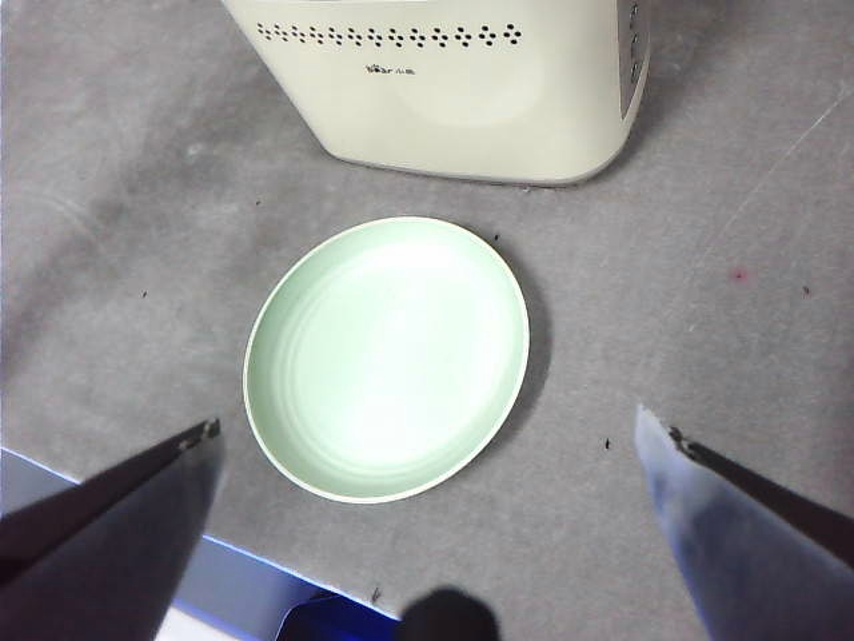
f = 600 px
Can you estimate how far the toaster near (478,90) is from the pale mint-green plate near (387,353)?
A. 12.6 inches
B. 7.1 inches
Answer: B
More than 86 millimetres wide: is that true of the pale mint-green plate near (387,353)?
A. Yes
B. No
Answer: A
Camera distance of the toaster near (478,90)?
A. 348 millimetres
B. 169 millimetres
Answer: A
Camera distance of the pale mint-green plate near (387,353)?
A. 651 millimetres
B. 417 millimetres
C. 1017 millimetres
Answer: B
